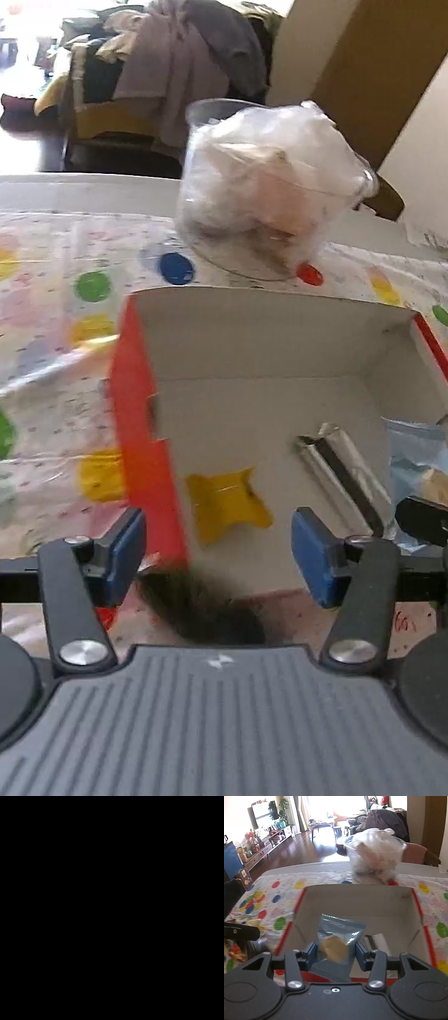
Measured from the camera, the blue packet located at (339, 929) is 15.4 cm away.
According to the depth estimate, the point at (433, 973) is 5.4 cm from the camera.
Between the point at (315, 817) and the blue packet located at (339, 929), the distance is 481.2 cm.
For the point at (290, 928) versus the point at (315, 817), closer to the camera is the point at (290, 928).
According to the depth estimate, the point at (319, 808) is 366.4 cm from the camera.
